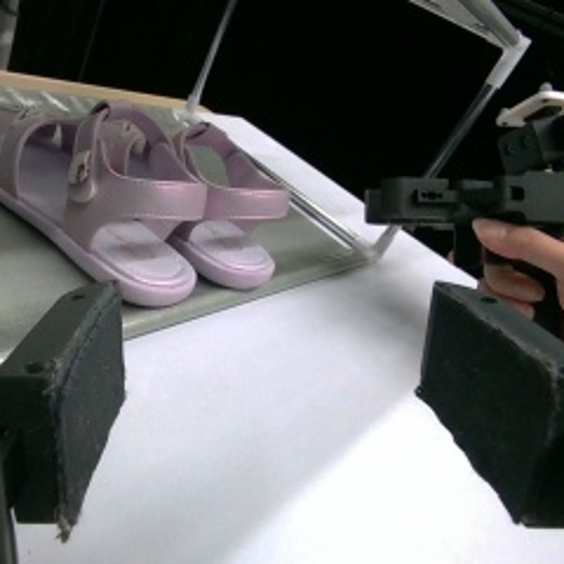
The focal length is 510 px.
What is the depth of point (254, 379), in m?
0.249
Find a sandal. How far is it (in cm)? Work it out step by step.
Location: (38, 158)
Opposite edges: (55, 241), (151, 122)
Apparent size = sqrt((151 - 55)^2 + (241 - 122)^2) = 153 px
Actual size ≈ 8.1 cm
Depth = focal length * actual size / apparent size = 510 * 8.1 / 153 = 27.0 cm
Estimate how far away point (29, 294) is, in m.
0.227
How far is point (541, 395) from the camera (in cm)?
7.0
